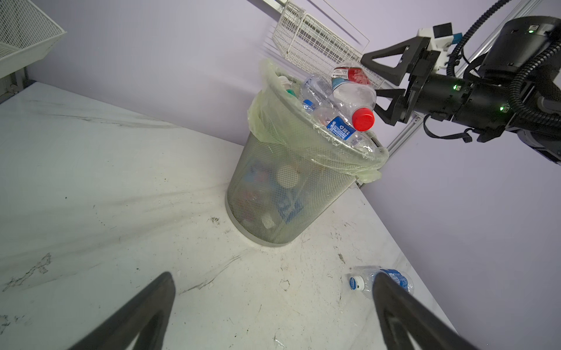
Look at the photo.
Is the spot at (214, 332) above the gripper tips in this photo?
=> no
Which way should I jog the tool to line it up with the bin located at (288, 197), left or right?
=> right
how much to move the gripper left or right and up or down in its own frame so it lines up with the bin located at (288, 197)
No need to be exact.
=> 23 mm to the right, 114 mm down
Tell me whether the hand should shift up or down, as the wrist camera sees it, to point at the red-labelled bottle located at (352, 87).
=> up
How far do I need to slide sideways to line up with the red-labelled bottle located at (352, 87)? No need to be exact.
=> 131 mm to the right
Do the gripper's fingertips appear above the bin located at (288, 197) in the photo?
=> no
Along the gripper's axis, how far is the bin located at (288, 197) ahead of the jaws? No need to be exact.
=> roughly 242 mm
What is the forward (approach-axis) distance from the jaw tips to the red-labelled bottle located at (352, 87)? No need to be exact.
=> roughly 299 mm
